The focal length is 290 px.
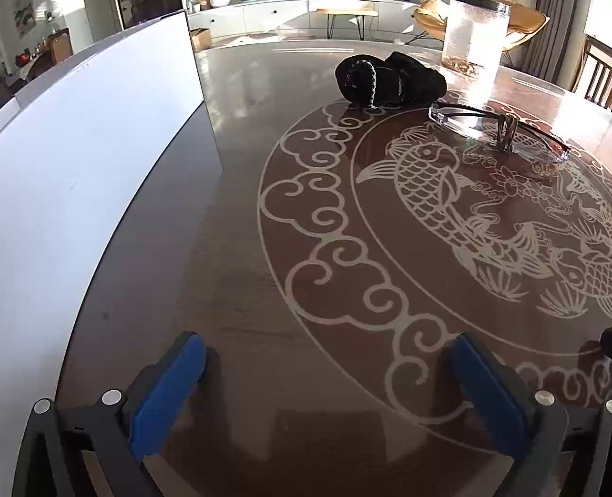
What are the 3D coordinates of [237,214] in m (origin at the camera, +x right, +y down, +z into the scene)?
(-0.038, -0.019, 0.157)

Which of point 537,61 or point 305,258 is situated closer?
point 305,258

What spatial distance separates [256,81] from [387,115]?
0.155 meters

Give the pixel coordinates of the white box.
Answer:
[72,187]

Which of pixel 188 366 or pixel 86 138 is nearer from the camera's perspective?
pixel 188 366

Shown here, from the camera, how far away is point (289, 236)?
0.145 meters

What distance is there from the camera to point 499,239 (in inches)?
5.27

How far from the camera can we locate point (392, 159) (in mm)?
177

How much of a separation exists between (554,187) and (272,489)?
0.254 metres

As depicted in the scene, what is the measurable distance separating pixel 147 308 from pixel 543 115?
16.41 inches

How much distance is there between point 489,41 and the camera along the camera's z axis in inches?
9.33

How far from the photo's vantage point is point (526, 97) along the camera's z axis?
0.850 ft

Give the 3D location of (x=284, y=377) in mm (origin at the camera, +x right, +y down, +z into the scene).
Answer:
(-9, 50, 105)

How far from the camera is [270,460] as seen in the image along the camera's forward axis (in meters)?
0.085

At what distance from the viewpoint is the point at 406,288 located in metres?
0.123

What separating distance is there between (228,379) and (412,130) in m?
0.204

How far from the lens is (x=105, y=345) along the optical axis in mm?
114

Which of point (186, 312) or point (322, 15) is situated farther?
point (322, 15)
